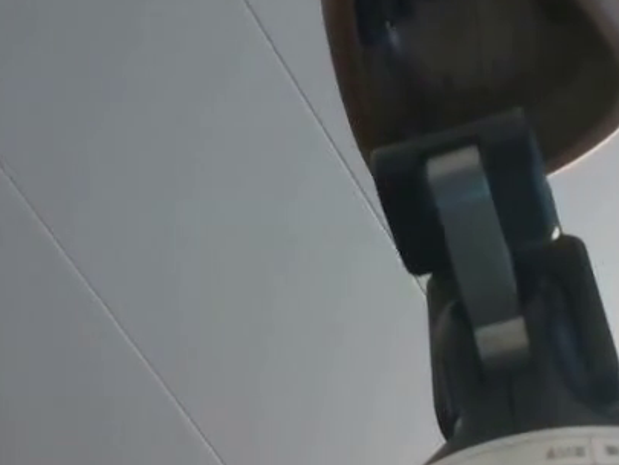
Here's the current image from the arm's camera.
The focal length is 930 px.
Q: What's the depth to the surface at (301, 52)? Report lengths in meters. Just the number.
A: 1.373
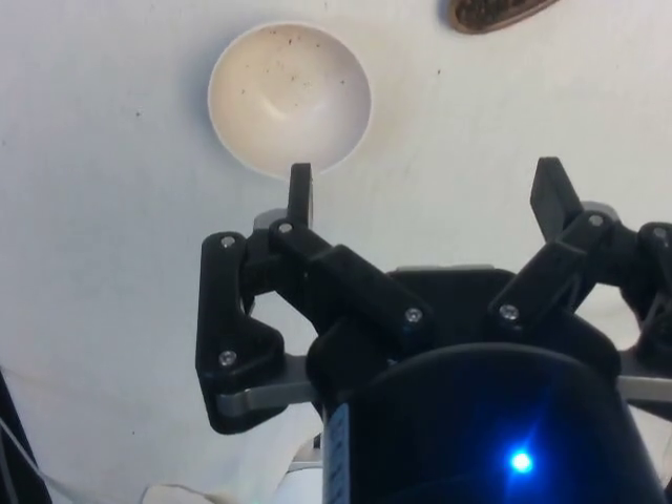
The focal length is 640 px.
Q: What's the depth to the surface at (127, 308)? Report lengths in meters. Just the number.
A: 0.643
